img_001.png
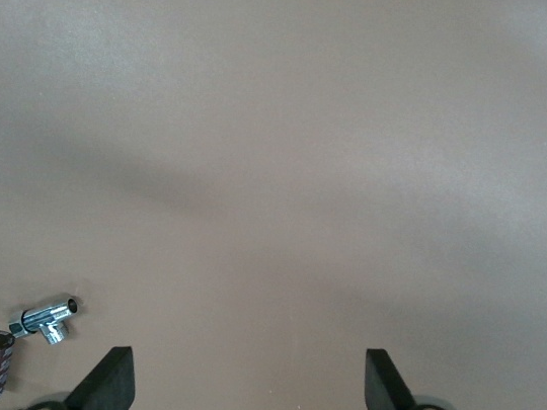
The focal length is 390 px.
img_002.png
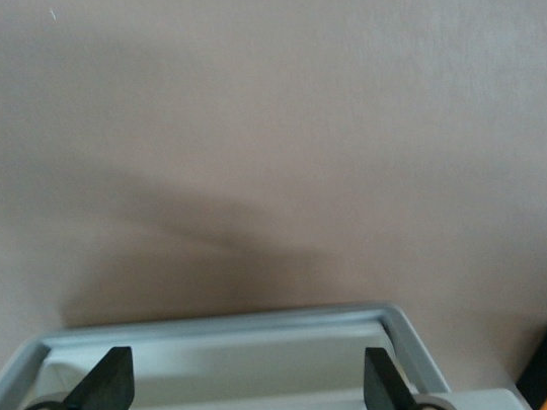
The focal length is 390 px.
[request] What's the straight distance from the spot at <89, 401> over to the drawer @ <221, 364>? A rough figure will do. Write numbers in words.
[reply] seven inches
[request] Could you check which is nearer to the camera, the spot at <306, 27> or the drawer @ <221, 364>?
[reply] the spot at <306, 27>
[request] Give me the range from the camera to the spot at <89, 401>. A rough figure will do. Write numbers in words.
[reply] four inches
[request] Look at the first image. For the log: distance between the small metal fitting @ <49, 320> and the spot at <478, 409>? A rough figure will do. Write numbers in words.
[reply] eighteen inches
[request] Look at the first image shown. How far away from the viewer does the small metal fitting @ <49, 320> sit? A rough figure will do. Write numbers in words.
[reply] fourteen inches
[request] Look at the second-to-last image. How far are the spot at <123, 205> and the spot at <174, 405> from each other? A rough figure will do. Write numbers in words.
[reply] nine inches
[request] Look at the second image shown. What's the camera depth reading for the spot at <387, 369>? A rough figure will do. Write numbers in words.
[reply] five inches
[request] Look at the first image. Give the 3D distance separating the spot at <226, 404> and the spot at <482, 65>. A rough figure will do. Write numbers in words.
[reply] sixteen inches
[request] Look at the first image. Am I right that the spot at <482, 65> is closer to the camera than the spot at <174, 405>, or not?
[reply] yes
